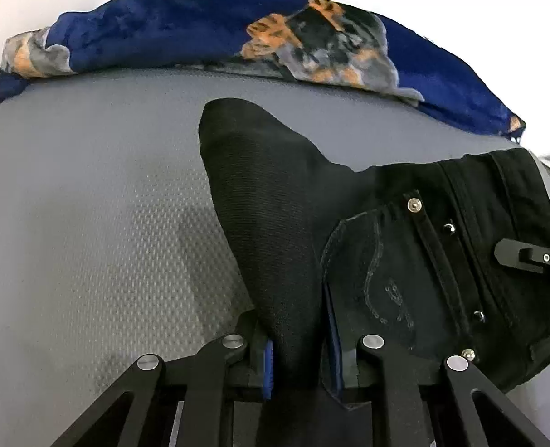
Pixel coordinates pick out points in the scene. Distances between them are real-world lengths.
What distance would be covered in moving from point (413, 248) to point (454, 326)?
0.186 feet

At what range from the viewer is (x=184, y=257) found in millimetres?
211

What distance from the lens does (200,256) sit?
0.699 ft

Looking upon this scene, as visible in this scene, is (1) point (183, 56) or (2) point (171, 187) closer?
(2) point (171, 187)

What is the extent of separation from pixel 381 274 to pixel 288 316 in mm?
67

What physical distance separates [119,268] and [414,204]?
21.7cm

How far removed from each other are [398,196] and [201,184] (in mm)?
167

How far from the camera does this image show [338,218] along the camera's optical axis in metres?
0.15

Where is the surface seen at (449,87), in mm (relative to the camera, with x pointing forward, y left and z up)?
(348, -278, 220)

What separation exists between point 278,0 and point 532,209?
0.36 metres

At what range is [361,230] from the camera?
14.9cm

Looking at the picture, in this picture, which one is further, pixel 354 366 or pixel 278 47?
pixel 278 47

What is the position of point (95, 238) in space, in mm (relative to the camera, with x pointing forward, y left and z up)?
(201, 152, -13)

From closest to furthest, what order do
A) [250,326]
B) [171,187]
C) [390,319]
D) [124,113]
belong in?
[250,326]
[390,319]
[171,187]
[124,113]

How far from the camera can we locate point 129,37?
0.26 meters

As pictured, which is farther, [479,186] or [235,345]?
[479,186]

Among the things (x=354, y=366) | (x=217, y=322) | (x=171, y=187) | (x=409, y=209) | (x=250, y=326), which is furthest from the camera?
(x=171, y=187)

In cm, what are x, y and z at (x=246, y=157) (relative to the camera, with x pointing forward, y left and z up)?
(11.8, 1.3, 2.8)

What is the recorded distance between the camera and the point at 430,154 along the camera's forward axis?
0.34 metres

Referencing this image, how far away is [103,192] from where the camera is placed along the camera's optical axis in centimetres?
22.1

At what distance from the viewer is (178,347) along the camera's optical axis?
0.18 meters

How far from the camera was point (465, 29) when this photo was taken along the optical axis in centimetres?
32.1

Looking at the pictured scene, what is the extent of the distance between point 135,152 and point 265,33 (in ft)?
0.68
